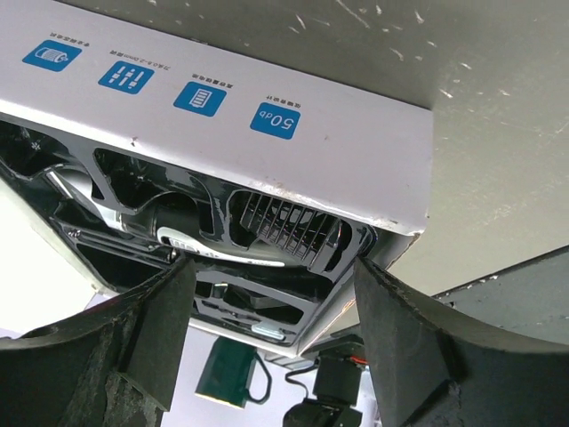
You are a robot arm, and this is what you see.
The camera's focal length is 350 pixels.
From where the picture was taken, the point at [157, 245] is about 23.0 cm away.
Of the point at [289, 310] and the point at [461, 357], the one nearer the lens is the point at [461, 357].
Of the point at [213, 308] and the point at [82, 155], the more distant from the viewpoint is the point at [213, 308].
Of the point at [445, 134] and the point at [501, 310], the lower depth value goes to the point at [445, 134].
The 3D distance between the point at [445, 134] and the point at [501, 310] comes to 18.6 cm.
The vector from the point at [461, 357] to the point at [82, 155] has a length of 15.3 cm.
